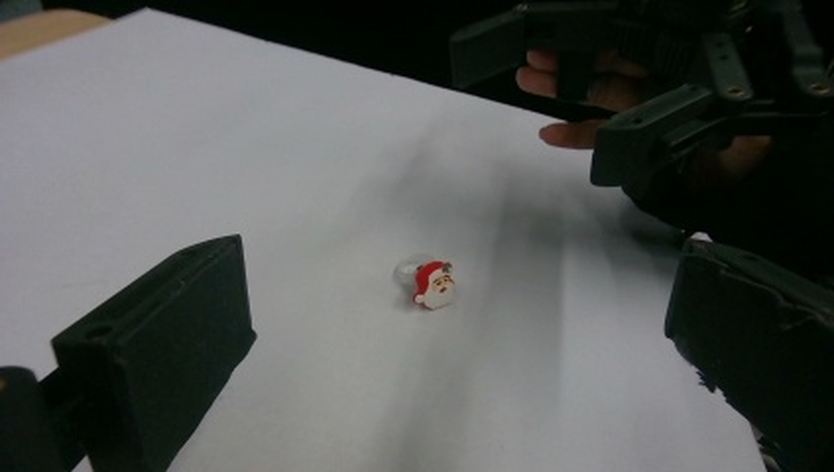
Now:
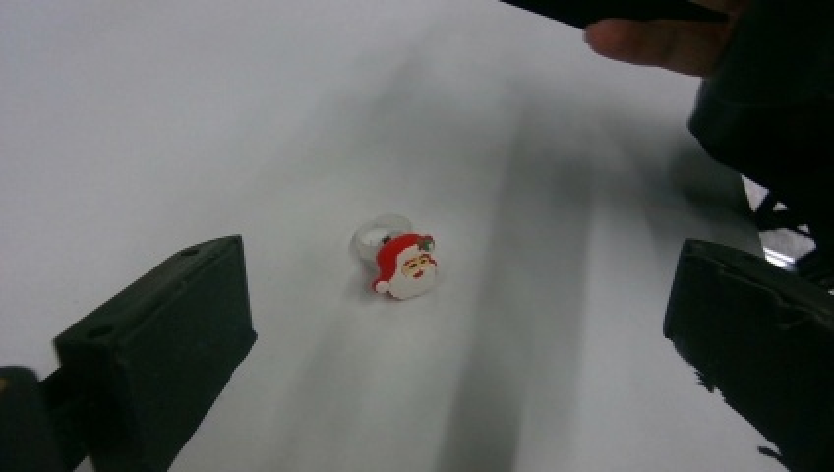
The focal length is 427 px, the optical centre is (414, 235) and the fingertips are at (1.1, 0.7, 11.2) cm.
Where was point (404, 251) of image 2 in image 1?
[433, 273]
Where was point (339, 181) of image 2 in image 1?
[380, 234]
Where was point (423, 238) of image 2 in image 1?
[445, 264]
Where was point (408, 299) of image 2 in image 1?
[437, 309]
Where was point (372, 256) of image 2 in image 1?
[411, 280]
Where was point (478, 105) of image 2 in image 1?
[473, 179]
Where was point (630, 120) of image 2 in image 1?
[588, 184]
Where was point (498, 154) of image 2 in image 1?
[491, 212]
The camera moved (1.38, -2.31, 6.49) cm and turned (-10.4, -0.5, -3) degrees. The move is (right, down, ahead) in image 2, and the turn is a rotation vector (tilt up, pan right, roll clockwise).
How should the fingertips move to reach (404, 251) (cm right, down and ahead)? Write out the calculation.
Match in image 1: (433, 273)
Lens distortion: small
With the camera's turn undone = (433, 273) rotated by (10.4, 0.5, 3) degrees = (437, 196)
Shift in y = 196 - 251 = -55 px
Pixels from centre = 196 - 235 = -39 px
Depth = (focal length · move down - pixels from centre · move ahead) / shift = (427 · (-2.31) - (-39) · 6.49) / (-55) = (-986.37 - (-253.11)) / (-55) = -733.26 / (-55) = 13.3 cm
Right of the camera = (x - centre x) · depth / focal length = (404 - 414) · 13.3 / 427 = -0.3 cm
Down from the camera = (y - centre y) · depth / focal length = (251 - 235) · 13.3 / 427 = 0.5 cm
From the fingertips = (right, down, depth) - fingertips = (-0.3, 0.5, 13.3) - (1.1, 0.7, 11.2) = (-1.4, -0.2, 2.1) cm
Is that point where the fingertips would close? no
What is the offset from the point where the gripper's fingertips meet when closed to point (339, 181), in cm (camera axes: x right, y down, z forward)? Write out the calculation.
Match in image 1: (380, 234)
Lens distortion: small
With the camera's turn undone = (380, 234) rotated by (10.4, 0.5, 3) degrees = (385, 154)
Shift in x = 385 - 339 = 46 px
Pixels from centre = 385 - 414 = -29 px
Depth = (focal length · move right - pixels from centre · move ahead) / shift = (427 · 1.38 - (-29) · 6.49) / 46 = (589.26 - (-188.21)) / 46 = 777.47 / 46 = 16.9 cm
Right of the camera = (x - centre x) · depth / focal length = (339 - 414) · 16.9 / 427 = -3.0 cm
Down from the camera = (y - centre y) · depth / focal length = (181 - 235) · 16.9 / 427 = -2.1 cm
From the fingertips = (right, down, depth) - fingertips = (-3.0, -2.1, 16.9) - (1.1, 0.7, 11.2) = (-4.1, -2.8, 5.7) cm
Is that point where the fingertips would close? no
